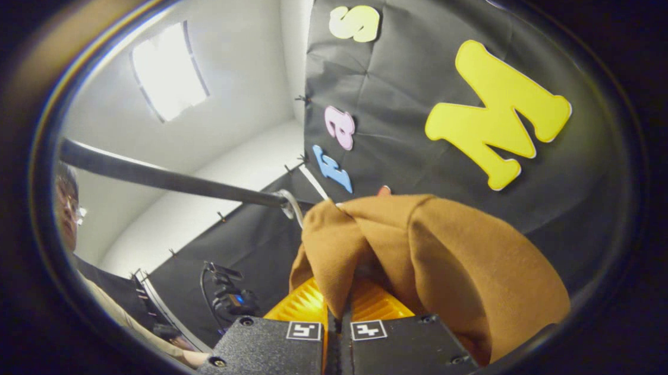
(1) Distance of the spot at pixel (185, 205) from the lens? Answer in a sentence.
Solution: The depth is 164 cm.
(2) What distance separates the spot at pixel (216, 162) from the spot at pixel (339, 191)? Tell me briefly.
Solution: About 180 cm, straight-line.
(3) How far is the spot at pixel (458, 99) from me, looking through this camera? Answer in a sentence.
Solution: That's 34 cm.
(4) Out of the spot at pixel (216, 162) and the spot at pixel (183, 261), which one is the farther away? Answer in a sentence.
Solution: The spot at pixel (216, 162) is deeper.
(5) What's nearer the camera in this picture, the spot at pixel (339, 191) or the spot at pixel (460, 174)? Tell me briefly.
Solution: Closer: the spot at pixel (460, 174)
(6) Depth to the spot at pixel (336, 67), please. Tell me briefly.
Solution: 65 cm from the camera.
